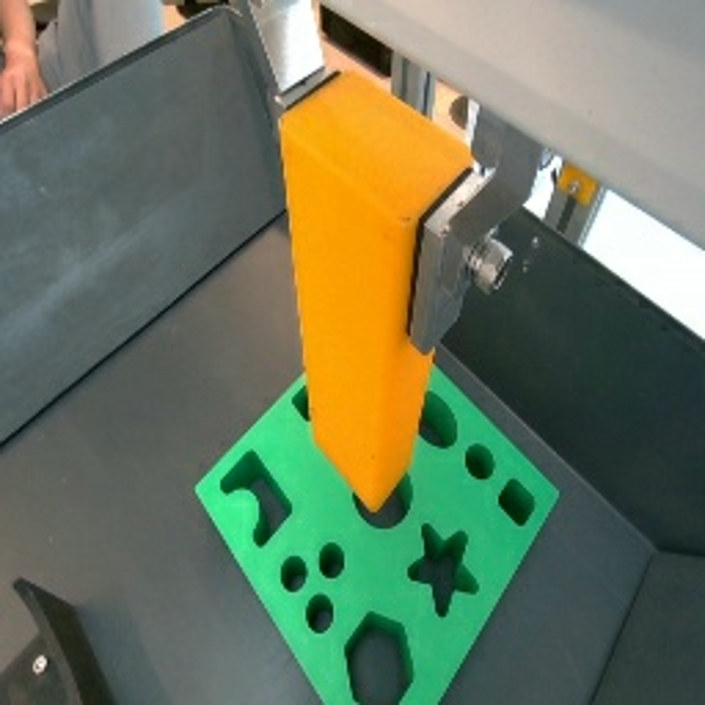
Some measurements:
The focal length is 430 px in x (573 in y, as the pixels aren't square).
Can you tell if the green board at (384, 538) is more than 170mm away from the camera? Yep.
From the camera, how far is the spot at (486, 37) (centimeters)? I'd estimate 7.3cm.
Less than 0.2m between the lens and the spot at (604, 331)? Nope.
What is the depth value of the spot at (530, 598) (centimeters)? The spot at (530, 598) sits about 38.0cm away.
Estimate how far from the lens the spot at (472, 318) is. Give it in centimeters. The camera is 46.4cm from the spot at (472, 318).
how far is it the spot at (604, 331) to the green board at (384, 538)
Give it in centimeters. Straight line: 23.3cm.
